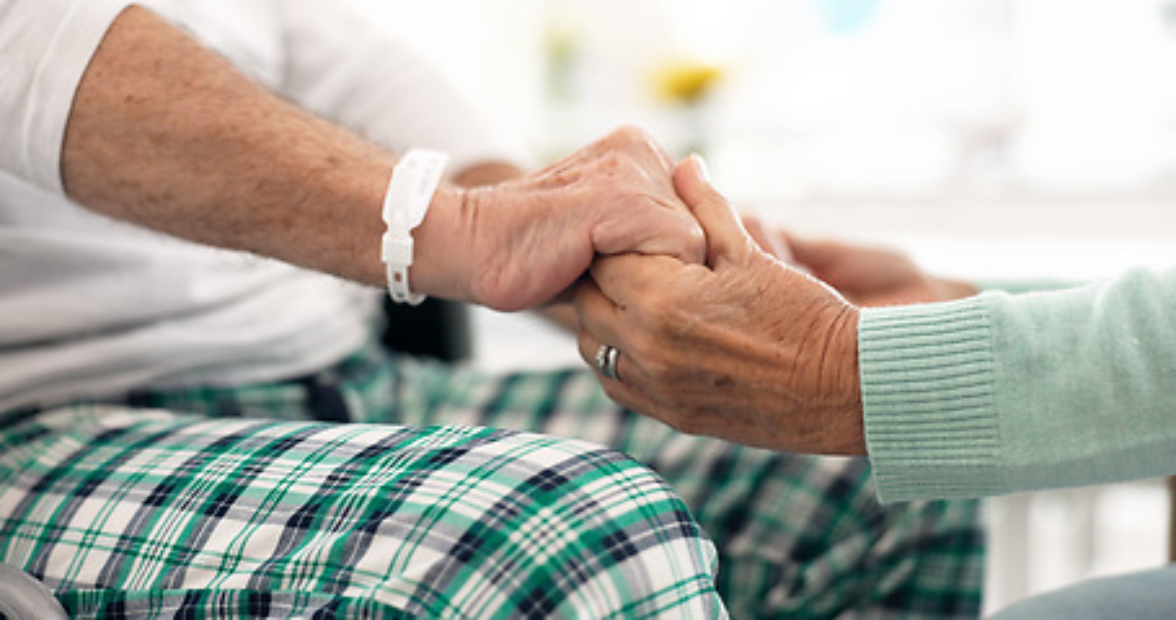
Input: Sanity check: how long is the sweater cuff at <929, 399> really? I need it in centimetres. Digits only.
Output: 8.2
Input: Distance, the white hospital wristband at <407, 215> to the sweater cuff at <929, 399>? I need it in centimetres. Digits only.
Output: 25.1
